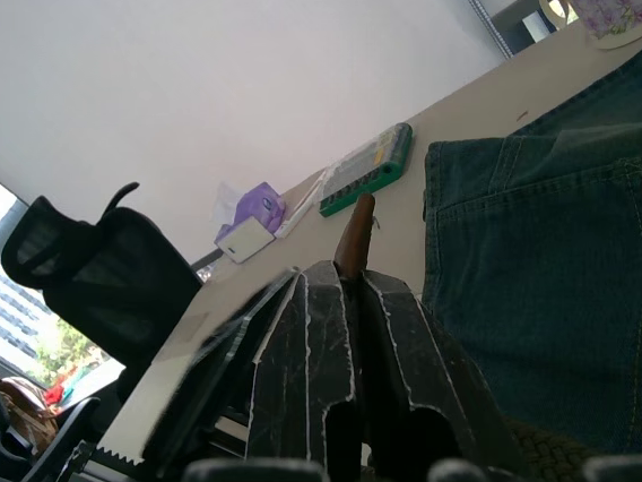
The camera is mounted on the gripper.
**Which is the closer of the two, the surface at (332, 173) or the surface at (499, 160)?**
surface at (499, 160)

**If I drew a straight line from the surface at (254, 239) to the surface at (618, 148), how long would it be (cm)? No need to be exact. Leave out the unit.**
58

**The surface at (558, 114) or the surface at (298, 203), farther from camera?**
surface at (298, 203)

